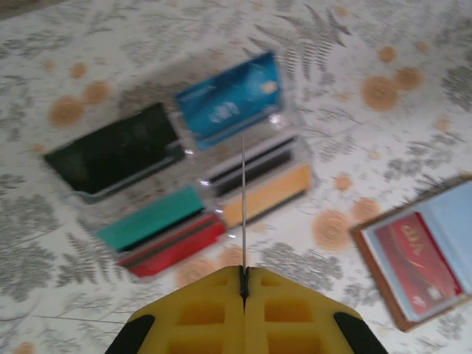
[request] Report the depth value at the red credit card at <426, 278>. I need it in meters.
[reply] ~0.275m
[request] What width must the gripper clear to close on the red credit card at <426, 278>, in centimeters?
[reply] ~5.0cm
